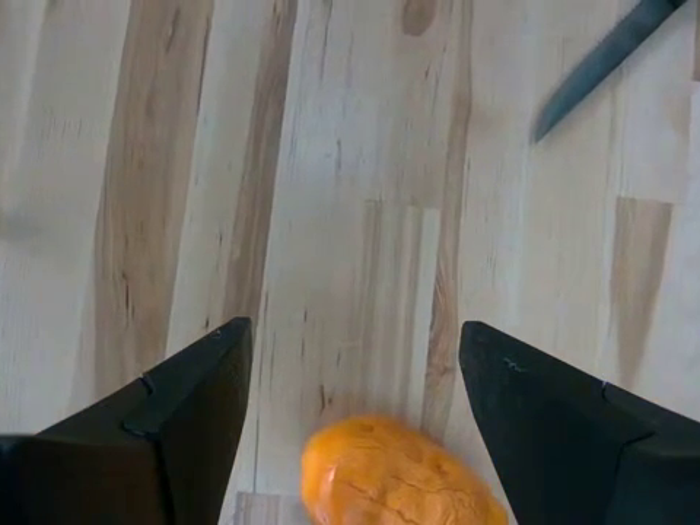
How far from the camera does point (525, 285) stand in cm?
25.5

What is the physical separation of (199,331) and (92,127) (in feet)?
0.39

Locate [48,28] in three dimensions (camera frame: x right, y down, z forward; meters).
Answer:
(-0.159, -0.124, 0.237)

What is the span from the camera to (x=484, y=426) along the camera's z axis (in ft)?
0.32

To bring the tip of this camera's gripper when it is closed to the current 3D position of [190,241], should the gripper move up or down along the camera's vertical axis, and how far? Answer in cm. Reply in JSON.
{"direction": "up", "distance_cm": 3.1}

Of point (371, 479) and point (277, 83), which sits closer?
point (371, 479)

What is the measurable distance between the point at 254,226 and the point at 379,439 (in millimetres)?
120

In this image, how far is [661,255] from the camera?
0.27 m

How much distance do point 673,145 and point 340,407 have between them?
0.23 m

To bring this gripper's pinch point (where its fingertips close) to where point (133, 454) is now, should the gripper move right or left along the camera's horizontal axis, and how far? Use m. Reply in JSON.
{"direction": "left", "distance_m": 0.026}

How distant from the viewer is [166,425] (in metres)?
0.06

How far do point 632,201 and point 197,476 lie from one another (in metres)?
0.27

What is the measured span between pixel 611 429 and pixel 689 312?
0.817 ft

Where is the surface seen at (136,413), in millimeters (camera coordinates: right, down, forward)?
(-29, 21, 62)

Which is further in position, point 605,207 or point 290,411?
point 605,207

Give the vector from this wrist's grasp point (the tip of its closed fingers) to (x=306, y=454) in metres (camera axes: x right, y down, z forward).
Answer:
(-0.020, 0.062, 0.091)

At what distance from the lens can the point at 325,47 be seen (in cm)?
25.4

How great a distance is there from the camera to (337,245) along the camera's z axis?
0.25 metres

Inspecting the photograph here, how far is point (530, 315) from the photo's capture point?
254 mm

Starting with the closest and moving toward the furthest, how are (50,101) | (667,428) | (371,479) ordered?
1. (667,428)
2. (371,479)
3. (50,101)

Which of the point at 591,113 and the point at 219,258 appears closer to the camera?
the point at 219,258

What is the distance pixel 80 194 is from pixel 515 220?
0.23 metres

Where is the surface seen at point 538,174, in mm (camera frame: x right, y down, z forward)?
(100, -47, 261)

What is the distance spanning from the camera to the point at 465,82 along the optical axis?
0.26 m

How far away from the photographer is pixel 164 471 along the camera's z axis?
0.192ft

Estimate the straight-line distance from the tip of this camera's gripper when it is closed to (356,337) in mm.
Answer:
134

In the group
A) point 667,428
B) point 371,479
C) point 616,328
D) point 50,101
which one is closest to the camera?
point 667,428
